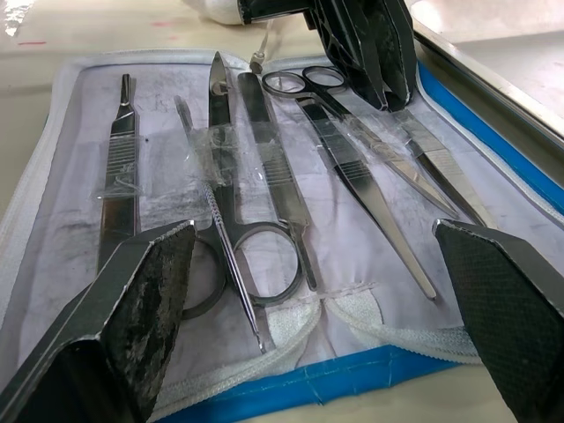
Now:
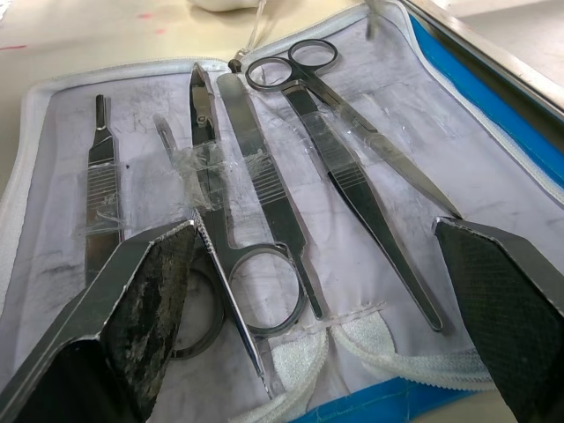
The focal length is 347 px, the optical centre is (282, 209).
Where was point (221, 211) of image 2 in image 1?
[231, 187]
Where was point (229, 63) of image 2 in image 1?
[250, 61]
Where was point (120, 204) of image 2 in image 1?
[137, 172]
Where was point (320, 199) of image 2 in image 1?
[324, 188]
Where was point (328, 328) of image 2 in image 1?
[322, 299]
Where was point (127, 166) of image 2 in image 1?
[146, 140]
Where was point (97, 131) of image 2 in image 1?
[121, 106]
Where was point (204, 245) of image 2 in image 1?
[214, 217]
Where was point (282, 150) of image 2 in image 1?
[293, 144]
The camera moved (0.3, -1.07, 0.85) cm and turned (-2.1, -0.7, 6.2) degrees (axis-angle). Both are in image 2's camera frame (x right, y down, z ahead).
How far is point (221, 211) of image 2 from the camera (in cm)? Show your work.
Same point in image 1: (231, 187)
Lens distortion: small
With the camera's turn undone = (231, 187) rotated by (2.1, 0.7, -6.2) degrees = (232, 180)
Parallax in y = 180 - 211 = -31 px
Pixels from centre = 180 - 209 = -29 px
Depth = (focal length * move down - pixels from centre * move ahead) / parallax = (347 * (-1.07) - (-29) * 0.85) / (-31) = (-371.29 - (-24.65)) / (-31) = -346.64 / (-31) = 11.2 cm
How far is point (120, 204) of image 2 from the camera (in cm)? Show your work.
Same point in image 1: (137, 172)
Lens distortion: small
With the camera's turn undone = (137, 172) rotated by (2.1, 0.7, -6.2) degrees = (138, 175)
Parallax in y = 175 - 204 = -29 px
Pixels from centre = 175 - 209 = -34 px
Depth = (focal length * move down - pixels from centre * move ahead) / parallax = (347 * (-1.07) - (-34) * 0.85) / (-29) = (-371.29 - (-28.9)) / (-29) = -342.39 / (-29) = 11.8 cm
